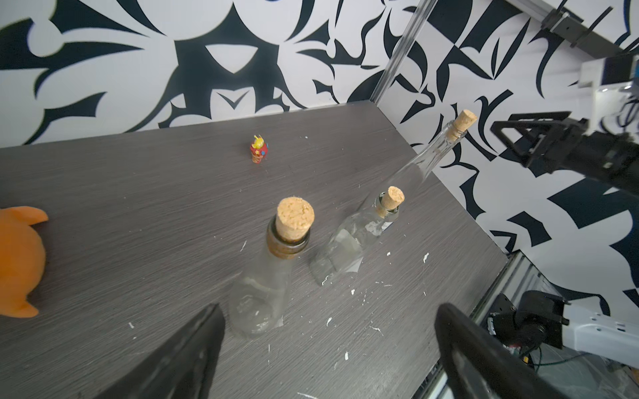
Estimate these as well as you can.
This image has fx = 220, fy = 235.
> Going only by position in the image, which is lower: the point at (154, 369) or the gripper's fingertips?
the point at (154, 369)
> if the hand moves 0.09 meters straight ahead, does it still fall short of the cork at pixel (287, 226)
no
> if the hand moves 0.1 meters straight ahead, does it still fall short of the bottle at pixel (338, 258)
yes
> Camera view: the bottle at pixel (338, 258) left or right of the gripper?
right
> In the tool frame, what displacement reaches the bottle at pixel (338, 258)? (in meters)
0.021 right; 0.164 down; 0.213 forward
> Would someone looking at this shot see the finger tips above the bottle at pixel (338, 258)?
no
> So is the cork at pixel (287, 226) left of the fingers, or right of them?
left
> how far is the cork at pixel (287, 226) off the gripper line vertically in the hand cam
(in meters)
0.007 up
